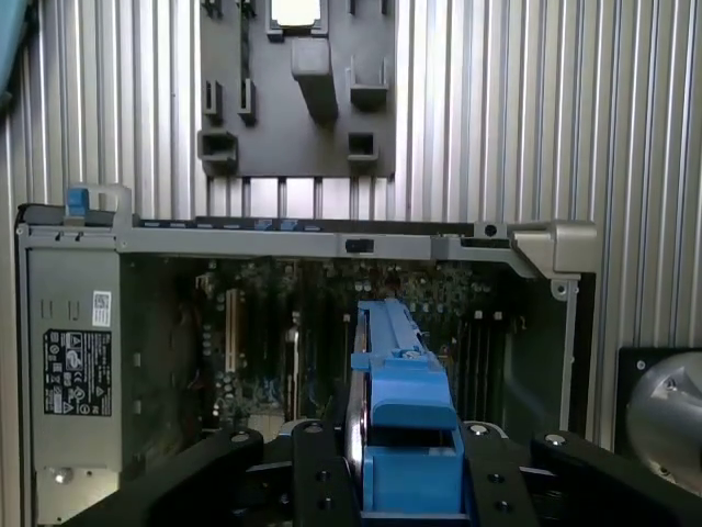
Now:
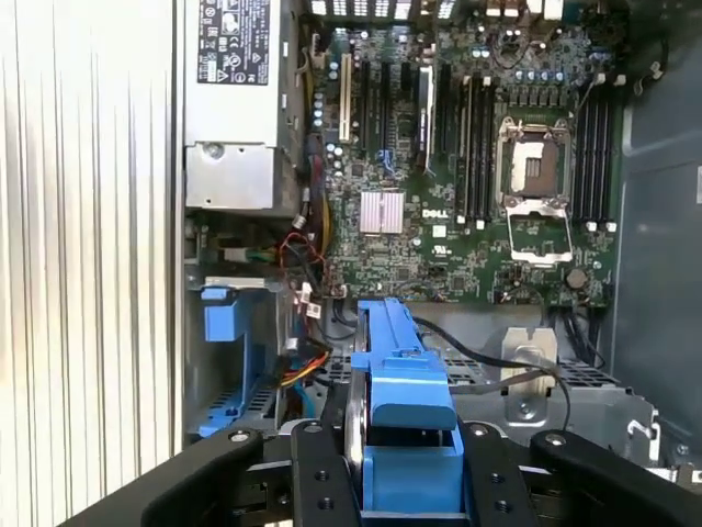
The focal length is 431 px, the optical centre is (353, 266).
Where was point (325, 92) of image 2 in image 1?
[214, 321]
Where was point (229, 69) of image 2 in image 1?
[74, 401]
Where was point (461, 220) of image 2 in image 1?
hidden
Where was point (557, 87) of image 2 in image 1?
[440, 315]
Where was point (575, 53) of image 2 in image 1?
[457, 281]
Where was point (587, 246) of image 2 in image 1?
hidden
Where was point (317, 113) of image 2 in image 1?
[205, 344]
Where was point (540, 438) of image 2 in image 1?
on the gripper
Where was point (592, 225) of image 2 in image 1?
hidden
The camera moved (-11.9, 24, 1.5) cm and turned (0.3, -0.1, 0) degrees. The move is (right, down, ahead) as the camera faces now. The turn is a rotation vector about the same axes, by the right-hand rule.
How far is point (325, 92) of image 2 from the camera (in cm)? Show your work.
Same point in image 1: (214, 321)
Lens distortion: small
Without the rotation = (214, 321) rotated by (-0.3, 0.1, 0) degrees = (215, 323)
Shift in y = 323 − 92 = 231 px
Pixels from centre = 323 − 266 = 57 px
Depth = (focal length × move down − pixels from centre × move ahead) / shift = (431 × 24 − 57 × 1.5) / 231 = (10344 − 85.5) / 231 = 10258.5 / 231 = 44.4 cm
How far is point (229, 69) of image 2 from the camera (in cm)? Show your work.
Same point in image 1: (74, 401)
Lens distortion: small
Without the rotation = (74, 401) rotated by (-0.3, 0.1, 0) degrees = (75, 403)
Shift in y = 403 − 69 = 334 px
Pixels from centre = 403 − 266 = 137 px
Depth = (focal length × move down − pixels from centre × move ahead) / shift = (431 × 24 − 137 × 1.5) / 334 = (10344 − 205.5) / 334 = 10138.5 / 334 = 30.4 cm
